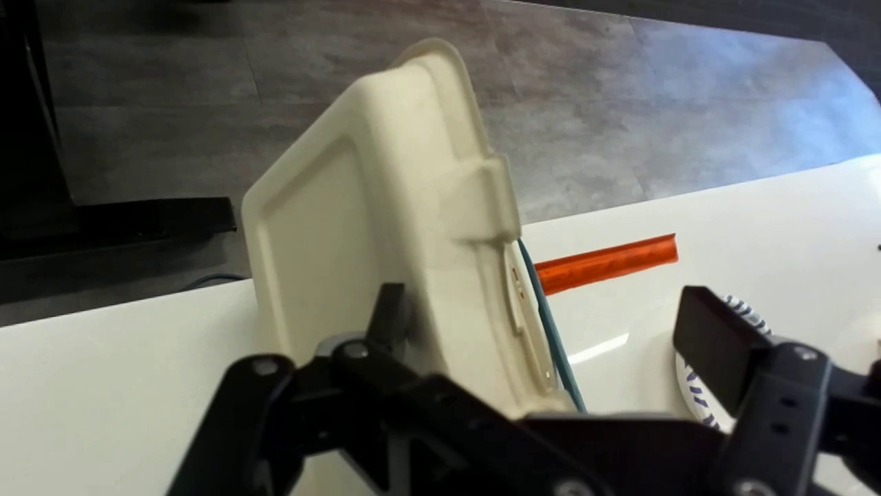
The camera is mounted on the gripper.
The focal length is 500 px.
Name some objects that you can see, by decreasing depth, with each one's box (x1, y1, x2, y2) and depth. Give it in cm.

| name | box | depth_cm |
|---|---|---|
| black metal stand | [0, 0, 236, 261] | 79.2 |
| orange plastic strip | [535, 234, 679, 296] | 42.4 |

